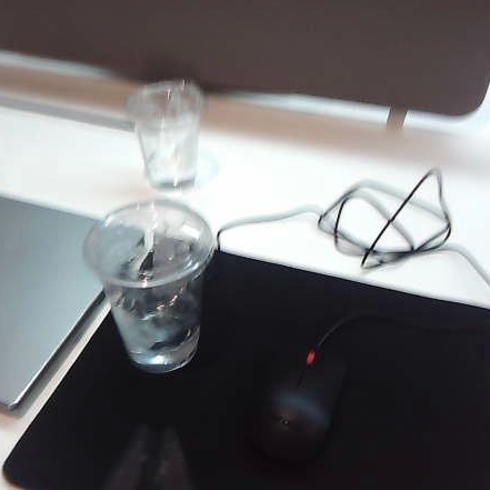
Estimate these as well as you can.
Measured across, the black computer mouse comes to 5.2 cm.
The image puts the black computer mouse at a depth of 36.5 cm.
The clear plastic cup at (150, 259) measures 8.0 cm across.
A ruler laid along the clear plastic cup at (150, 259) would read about 13.7 cm.
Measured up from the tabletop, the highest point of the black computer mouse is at 3.3 cm.
